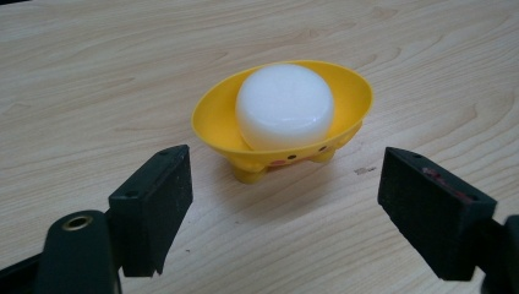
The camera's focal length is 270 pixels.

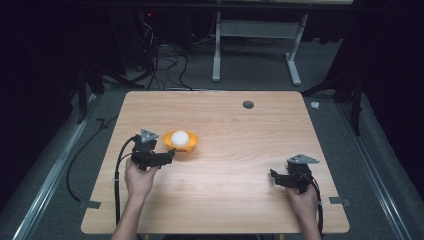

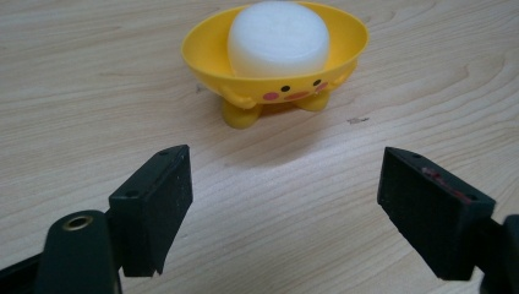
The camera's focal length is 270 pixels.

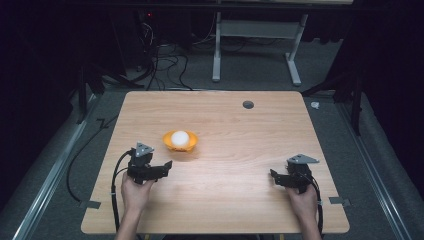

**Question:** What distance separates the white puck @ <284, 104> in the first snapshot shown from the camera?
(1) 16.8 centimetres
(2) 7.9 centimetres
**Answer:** (1)

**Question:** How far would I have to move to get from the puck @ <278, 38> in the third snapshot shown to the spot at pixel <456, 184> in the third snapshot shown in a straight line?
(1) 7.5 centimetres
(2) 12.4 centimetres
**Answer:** (2)

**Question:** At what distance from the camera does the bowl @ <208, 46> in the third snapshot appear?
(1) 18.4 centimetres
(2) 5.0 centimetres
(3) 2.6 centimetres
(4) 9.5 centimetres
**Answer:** (1)

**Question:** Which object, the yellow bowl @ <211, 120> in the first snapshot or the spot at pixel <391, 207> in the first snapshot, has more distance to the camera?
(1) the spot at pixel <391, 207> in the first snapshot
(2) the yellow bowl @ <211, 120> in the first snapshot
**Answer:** (2)

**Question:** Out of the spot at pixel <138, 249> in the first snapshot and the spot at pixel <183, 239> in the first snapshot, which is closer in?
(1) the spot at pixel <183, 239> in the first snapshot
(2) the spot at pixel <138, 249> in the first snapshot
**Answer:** (2)

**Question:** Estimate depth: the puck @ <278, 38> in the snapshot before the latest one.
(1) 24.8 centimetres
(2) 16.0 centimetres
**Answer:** (2)

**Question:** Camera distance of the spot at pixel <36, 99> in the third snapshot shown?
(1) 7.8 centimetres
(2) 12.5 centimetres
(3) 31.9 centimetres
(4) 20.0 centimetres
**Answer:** (4)

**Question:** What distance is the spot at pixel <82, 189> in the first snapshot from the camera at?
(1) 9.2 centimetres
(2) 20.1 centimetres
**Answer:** (2)

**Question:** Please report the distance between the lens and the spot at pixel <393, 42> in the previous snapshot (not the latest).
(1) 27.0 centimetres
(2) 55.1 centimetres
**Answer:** (1)

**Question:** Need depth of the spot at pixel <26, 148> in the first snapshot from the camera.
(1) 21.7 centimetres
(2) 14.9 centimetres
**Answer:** (1)

